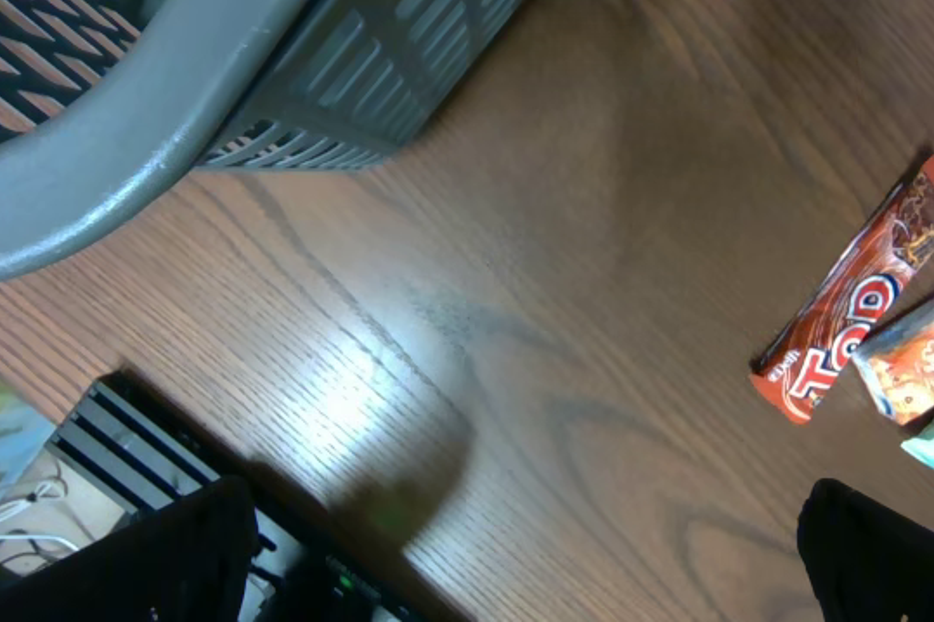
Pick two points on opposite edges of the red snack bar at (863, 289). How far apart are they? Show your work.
Actual span: about 4.0 cm
Edge pixels: (834, 266), (887, 307)
Span in pixels = sqrt((887 - 834)^2 + (307 - 266)^2) = 67 px
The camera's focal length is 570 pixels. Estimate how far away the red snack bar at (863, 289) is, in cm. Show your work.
Depth = focal length * actual span / span in pixels = 570 * 4.0 / 67 = 34.0 cm
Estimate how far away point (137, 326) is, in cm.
37.1
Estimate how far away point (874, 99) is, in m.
0.349
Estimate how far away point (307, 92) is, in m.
0.155
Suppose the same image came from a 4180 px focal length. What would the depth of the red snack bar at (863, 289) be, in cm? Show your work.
Depth = focal length * actual span / span in pixels = 4180 * 4.0 / 67 = 249.6 cm
